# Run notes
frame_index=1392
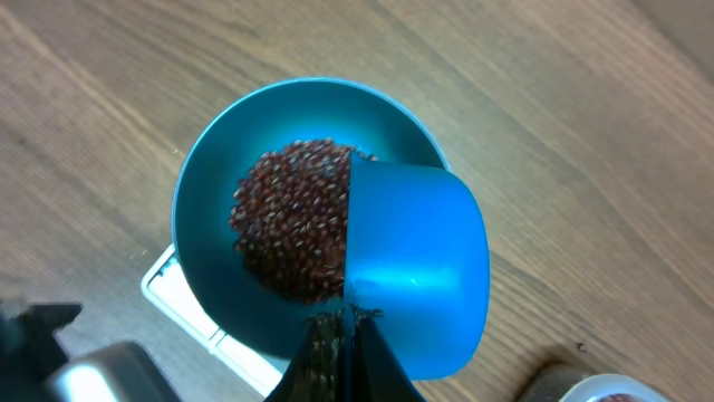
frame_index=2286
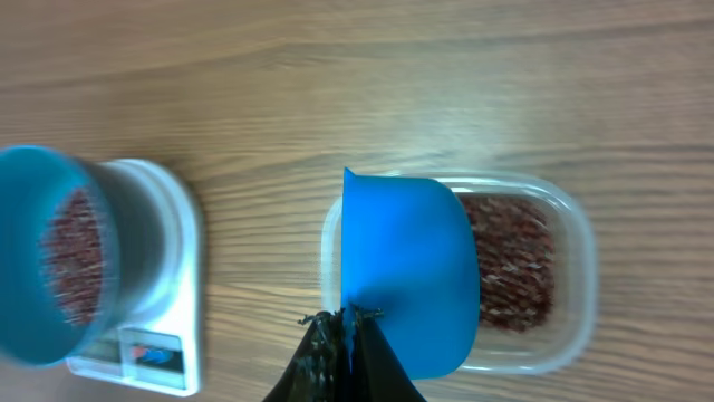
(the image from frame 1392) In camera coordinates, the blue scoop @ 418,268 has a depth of 102 mm.
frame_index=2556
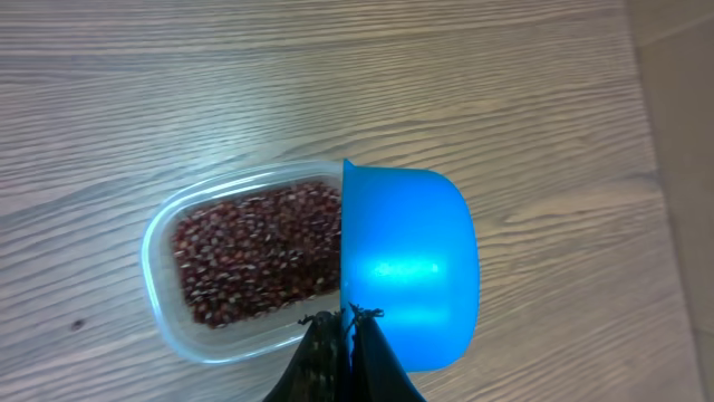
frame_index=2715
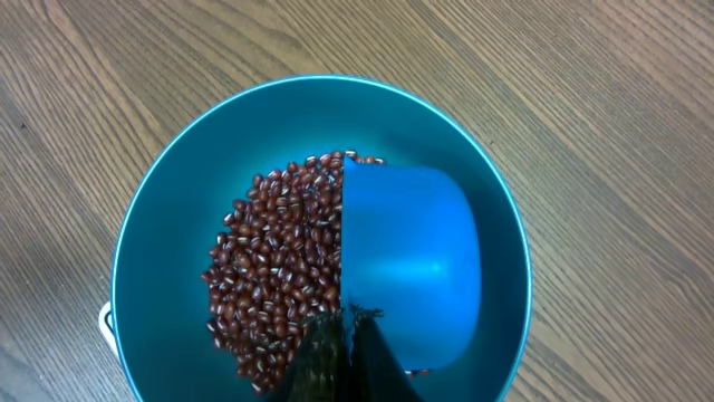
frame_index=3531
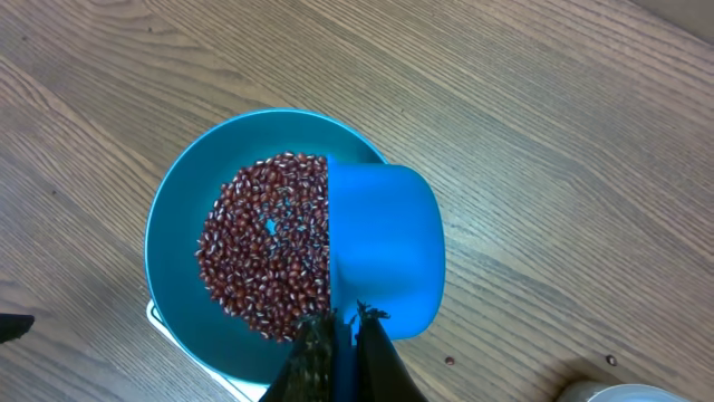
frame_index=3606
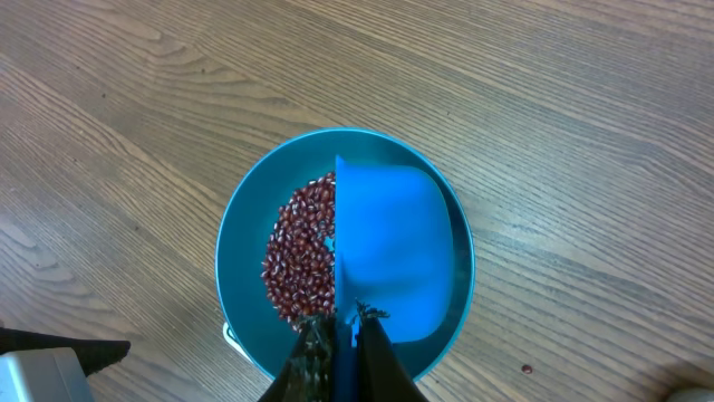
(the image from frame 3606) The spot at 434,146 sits 320 mm from the camera.
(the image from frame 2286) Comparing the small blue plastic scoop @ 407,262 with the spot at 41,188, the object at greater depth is the spot at 41,188.
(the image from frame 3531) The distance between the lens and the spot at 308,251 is 267 mm.
